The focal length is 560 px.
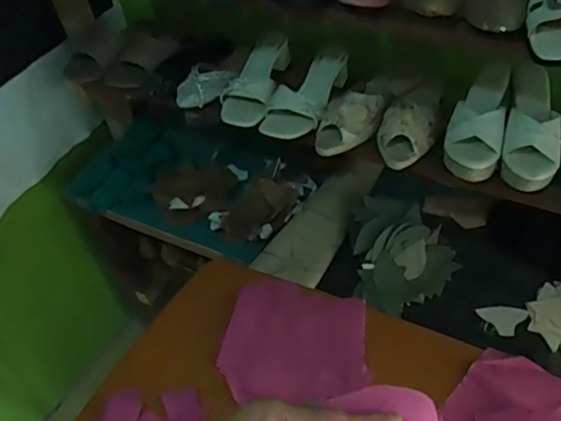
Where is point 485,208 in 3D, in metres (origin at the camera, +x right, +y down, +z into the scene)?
(0.406, -0.005, 1.095)

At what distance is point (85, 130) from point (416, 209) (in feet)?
2.62

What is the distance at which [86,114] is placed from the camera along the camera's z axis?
1.33 meters

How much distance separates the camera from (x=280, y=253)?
1032mm

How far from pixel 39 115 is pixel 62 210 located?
22.4 centimetres

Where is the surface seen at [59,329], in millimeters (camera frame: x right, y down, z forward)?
(-579, 310, 1486)

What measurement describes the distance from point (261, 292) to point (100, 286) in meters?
0.76

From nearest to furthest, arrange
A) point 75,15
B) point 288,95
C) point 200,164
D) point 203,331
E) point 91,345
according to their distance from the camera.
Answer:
1. point 203,331
2. point 288,95
3. point 75,15
4. point 200,164
5. point 91,345

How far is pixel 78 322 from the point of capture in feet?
5.01

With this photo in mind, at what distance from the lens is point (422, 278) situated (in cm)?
99.3

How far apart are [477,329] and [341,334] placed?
24.8cm

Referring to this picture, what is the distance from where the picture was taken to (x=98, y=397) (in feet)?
2.60

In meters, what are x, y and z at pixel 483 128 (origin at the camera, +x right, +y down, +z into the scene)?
(0.297, -0.120, 0.808)

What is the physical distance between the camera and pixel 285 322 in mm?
887

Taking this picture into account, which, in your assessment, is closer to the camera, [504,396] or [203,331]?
[504,396]

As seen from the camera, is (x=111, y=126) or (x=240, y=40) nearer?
(x=240, y=40)

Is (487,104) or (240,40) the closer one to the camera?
(487,104)

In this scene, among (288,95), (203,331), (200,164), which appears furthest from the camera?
(200,164)

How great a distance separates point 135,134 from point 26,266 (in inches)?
15.37

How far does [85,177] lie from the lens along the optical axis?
1.34 meters

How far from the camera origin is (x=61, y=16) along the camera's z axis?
1.12 metres

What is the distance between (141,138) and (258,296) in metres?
0.59

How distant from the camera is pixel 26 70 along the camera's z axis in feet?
3.77
